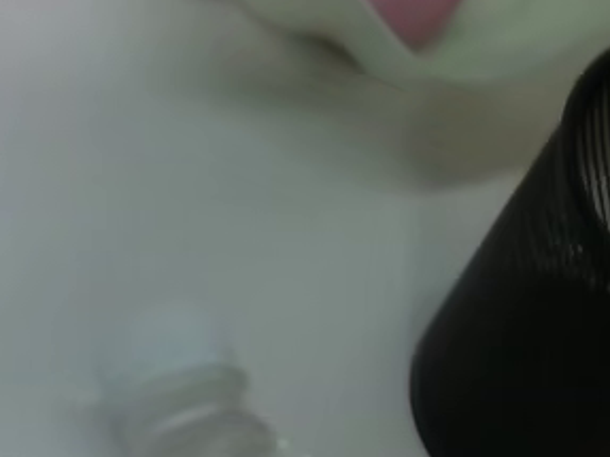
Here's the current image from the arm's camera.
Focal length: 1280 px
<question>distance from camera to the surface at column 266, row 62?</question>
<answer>39 cm</answer>
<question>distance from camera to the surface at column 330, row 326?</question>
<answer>34 cm</answer>
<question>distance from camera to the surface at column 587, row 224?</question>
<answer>25 cm</answer>
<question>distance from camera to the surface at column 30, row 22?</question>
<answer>38 cm</answer>
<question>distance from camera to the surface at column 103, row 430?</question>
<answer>31 cm</answer>
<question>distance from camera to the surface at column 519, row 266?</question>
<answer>28 cm</answer>
